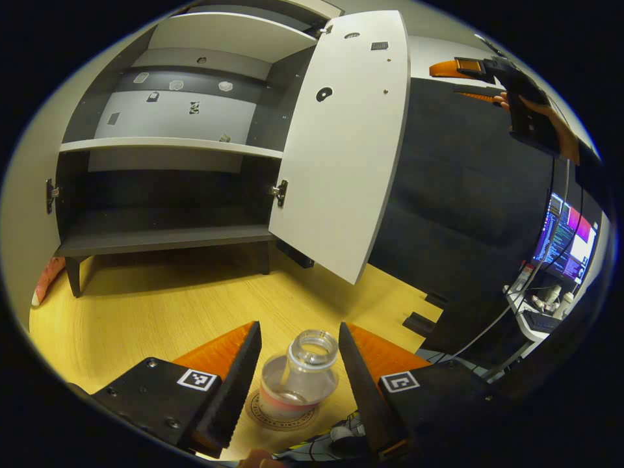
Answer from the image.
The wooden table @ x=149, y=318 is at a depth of 29 centimeters.
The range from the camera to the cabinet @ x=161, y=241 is 32 centimeters.
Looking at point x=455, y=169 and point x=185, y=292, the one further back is point x=455, y=169.
